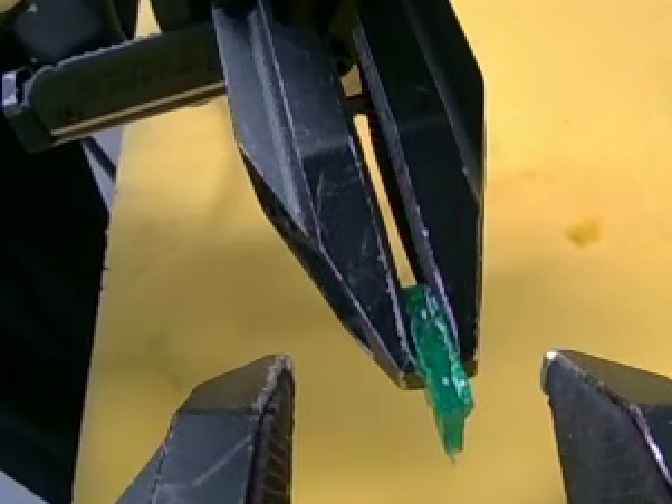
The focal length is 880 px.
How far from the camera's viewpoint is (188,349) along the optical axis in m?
0.312

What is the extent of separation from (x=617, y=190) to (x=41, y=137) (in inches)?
8.25

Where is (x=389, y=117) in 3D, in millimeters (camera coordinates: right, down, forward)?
(8, -20, 130)

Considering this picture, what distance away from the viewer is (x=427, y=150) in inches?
4.90

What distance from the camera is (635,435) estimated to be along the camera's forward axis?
0.074 meters

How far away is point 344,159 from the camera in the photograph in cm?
12.0

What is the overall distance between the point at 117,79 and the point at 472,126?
0.206 feet

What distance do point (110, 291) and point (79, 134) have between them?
0.198 meters

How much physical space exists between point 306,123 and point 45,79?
0.170 feet

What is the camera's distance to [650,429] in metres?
0.073

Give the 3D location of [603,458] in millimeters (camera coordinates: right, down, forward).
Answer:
(26, 20, 83)

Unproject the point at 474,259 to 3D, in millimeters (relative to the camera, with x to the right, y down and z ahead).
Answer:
(18, 1, 114)

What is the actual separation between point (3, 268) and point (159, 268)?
0.554m

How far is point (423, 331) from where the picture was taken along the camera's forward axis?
0.106 meters

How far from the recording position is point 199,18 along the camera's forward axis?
0.152 metres

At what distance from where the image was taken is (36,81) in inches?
5.88

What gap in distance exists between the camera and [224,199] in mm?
362

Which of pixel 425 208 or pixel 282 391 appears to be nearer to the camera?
pixel 282 391
